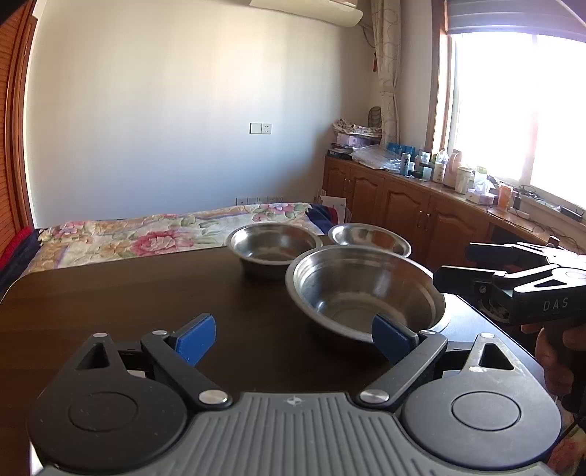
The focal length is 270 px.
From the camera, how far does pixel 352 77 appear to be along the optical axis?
1927 mm

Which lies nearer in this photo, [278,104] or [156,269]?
[156,269]

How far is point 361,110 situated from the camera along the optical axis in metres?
2.100

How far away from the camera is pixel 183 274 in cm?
35.7

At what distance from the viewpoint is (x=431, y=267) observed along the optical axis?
1346mm

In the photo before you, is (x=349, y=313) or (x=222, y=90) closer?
(x=349, y=313)

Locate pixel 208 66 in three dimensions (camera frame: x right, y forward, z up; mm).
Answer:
(-616, 1505, 1341)

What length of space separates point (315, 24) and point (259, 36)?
0.497 meters

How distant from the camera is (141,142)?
156.2 centimetres

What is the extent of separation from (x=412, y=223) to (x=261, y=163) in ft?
3.954

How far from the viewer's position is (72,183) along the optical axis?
4.692ft

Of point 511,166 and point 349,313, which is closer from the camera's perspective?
point 349,313

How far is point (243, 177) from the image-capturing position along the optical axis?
78.96 inches

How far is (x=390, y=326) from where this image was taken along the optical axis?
0.370ft

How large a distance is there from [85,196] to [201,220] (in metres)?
1.145

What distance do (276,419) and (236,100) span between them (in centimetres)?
207.2

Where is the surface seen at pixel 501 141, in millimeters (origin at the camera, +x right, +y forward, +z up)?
(1259, 1224, 712)

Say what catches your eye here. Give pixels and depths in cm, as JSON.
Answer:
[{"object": "floral cover", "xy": [147, 234], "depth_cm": 105.3}, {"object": "large steel bowl", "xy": [366, 289], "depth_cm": 33.8}, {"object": "dark table", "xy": [128, 293], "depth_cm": 30.3}]
